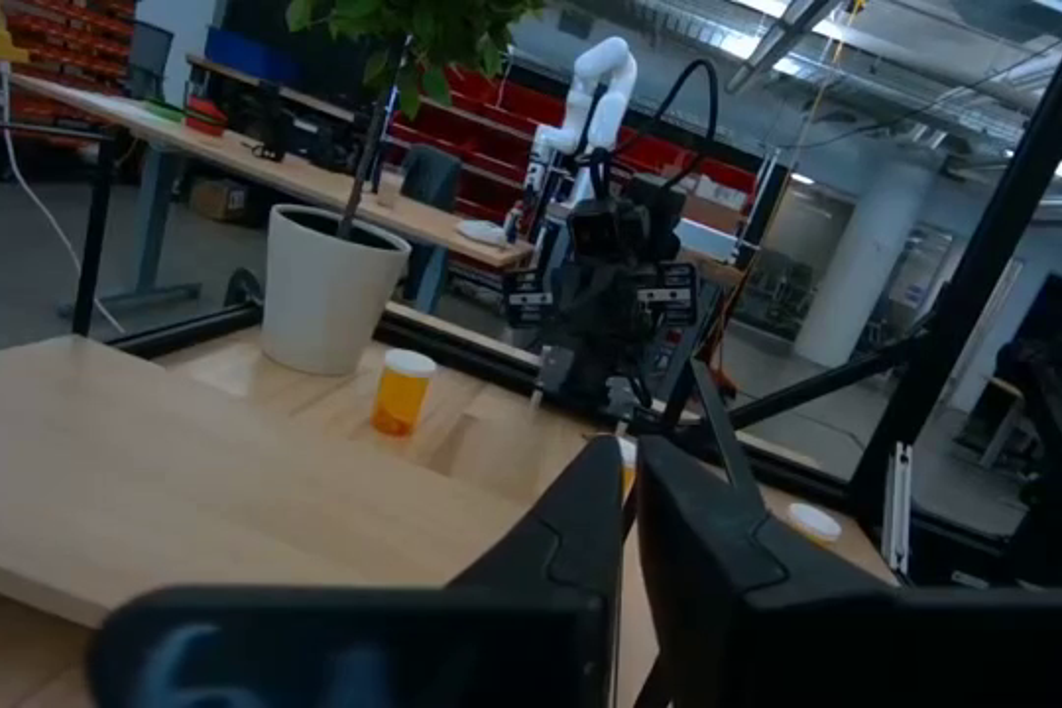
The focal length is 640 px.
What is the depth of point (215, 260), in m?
3.697
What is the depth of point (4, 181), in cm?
357.7
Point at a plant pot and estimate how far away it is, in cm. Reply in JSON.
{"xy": [331, 274], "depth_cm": 58.0}
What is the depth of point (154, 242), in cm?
283.4
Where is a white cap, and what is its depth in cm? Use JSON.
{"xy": [413, 364], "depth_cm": 55.6}
